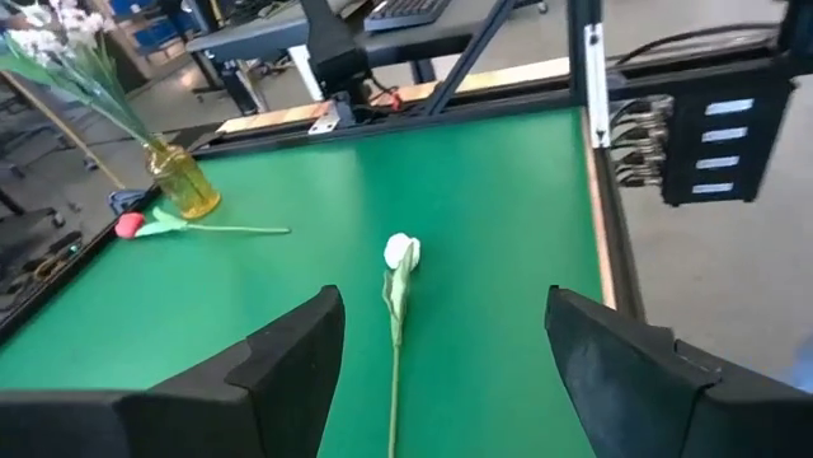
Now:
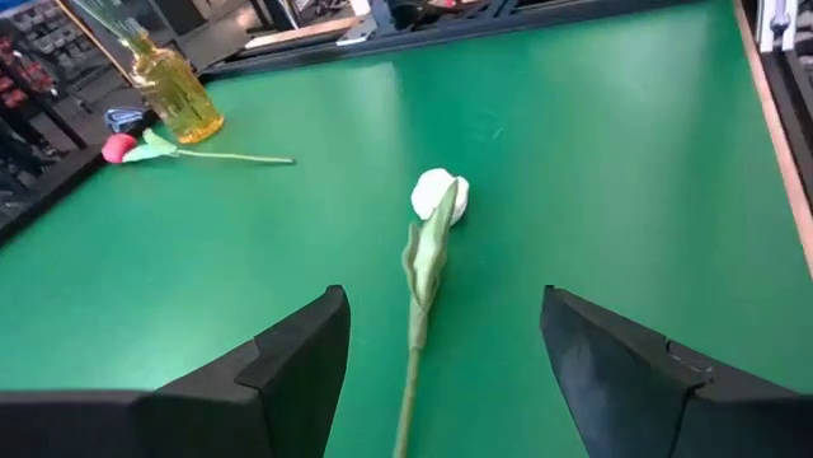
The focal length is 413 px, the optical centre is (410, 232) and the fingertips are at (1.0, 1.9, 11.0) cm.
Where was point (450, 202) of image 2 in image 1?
[409, 256]
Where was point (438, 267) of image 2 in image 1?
[406, 297]
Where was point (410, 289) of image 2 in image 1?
[390, 311]
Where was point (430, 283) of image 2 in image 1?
[402, 306]
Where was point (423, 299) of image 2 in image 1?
[399, 316]
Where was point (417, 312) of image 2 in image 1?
[396, 324]
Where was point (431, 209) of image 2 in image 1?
[397, 262]
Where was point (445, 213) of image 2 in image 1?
[406, 263]
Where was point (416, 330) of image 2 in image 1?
[396, 334]
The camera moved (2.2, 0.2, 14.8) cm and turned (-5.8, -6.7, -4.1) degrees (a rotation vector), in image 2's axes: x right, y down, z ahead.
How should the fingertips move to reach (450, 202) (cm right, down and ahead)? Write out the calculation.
Same point in image 1: (409, 256)
Lens distortion: small, but the point shifts too little to triangulate reliably
Depth by eye ≈ 25.1 cm
Right of the camera = (x − centre x) × depth ÷ focal length = (450 − 410) × 25.1 ÷ 413 = 2.4 cm
Down from the camera = (y − centre y) × depth ÷ focal length = (202 − 232) × 25.1 ÷ 413 = -1.8 cm
Offset = (right, down, depth) − fingertips = (2.4, -1.8, 25.1) − (1.0, 1.9, 11.0) = (1.4, -3.7, 14.1) cm
Would closing now pinch that exact spot? no
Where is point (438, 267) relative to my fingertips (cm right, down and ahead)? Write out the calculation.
Same point in image 1: (406, 297)
Lens distortion: small
Corrected for the turn = (406, 297) rotated by (5.8, 6.7, 4.1) degrees = (451, 256)
Parallax in x = 451 − 438 = 13 px
Pixels from centre = 451 − 410 = 41 px
Depth = (focal length × move right − pixels from centre × move ahead) ÷ parallax = (413 × 2.2 − 41 × 14.8) ÷ 13 = (908.6 − 606.8) ÷ 13 = 301.8 ÷ 13 = 23.2 cm
Right of the camera = (x − centre x) × depth ÷ focal length = (438 − 410) × 23.2 ÷ 413 = 1.6 cm
Down from the camera = (y − centre y) × depth ÷ focal length = (267 − 232) × 23.2 ÷ 413 = 2.0 cm
Offset = (right, down, depth) − fingertips = (1.6, 2.0, 23.2) − (1.0, 1.9, 11.0) = (0.6, 0.1, 12.2) cm
Would closing now pinch that exact spot? no
